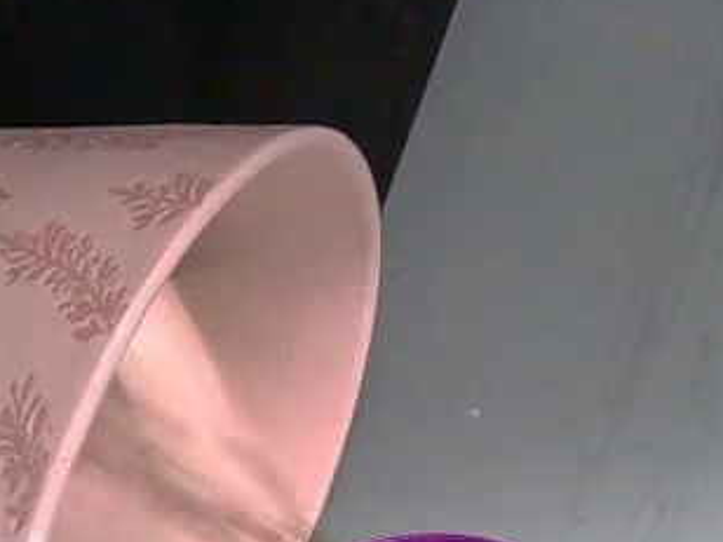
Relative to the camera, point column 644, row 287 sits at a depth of 72.5 cm.
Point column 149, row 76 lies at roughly 25.0 cm from the camera.
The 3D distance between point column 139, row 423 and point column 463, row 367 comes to 53.1 cm.
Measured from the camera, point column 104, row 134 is 15.9 cm away.
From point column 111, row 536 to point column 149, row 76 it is 12.0 cm.
